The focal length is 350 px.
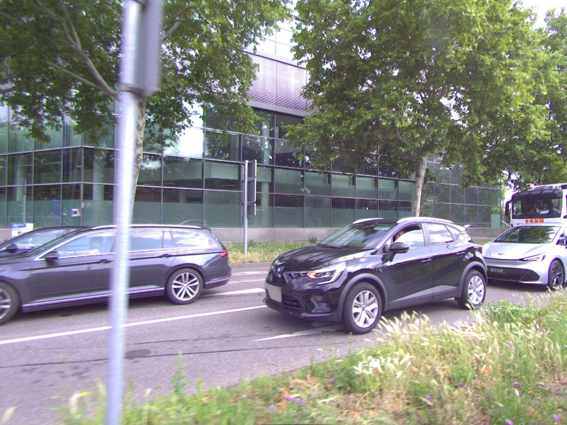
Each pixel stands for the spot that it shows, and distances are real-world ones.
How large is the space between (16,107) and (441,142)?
20.2m

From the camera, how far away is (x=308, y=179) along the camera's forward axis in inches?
1561

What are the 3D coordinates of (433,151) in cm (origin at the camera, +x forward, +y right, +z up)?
(2023, 888, 350)

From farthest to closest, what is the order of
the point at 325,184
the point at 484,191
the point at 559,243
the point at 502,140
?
1. the point at 484,191
2. the point at 325,184
3. the point at 502,140
4. the point at 559,243

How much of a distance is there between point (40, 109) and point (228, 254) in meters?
10.6

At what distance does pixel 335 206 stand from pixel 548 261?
66.5m

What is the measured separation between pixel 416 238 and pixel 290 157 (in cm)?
1989

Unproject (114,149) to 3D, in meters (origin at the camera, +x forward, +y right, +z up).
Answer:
(25.32, -11.87, 4.24)

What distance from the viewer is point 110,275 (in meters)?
6.00

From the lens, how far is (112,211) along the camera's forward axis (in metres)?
20.6

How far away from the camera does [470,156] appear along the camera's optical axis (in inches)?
912

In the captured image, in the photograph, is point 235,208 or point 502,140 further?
point 235,208

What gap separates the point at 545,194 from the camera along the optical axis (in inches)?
609

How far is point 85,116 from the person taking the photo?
14940mm

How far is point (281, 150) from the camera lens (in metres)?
37.7

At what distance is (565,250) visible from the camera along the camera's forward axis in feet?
26.8

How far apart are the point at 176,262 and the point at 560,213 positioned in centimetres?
1662

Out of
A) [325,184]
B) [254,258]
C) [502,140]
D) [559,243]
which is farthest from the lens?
[325,184]

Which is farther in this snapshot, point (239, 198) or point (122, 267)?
point (239, 198)

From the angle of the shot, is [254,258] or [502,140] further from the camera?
[502,140]

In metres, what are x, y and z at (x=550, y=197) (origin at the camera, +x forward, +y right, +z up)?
(16.57, 13.15, 0.70)

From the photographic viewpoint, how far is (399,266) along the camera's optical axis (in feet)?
17.2

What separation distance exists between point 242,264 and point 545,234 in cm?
935
